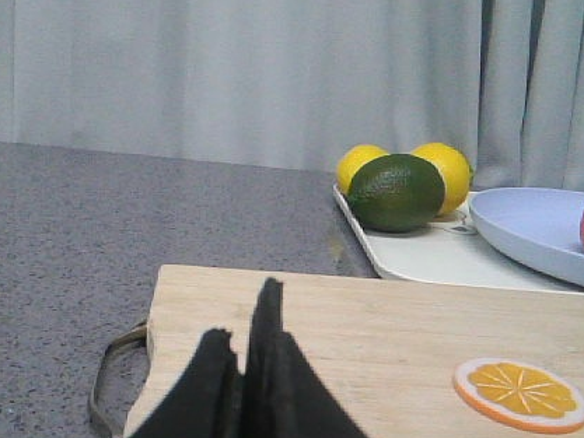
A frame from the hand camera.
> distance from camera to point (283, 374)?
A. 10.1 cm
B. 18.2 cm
A
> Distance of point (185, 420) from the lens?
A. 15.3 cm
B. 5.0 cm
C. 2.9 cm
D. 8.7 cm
D
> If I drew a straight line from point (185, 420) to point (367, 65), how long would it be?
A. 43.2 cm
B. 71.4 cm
B
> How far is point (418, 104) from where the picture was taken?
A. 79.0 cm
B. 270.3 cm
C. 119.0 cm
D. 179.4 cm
A
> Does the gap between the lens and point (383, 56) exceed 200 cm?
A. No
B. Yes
A
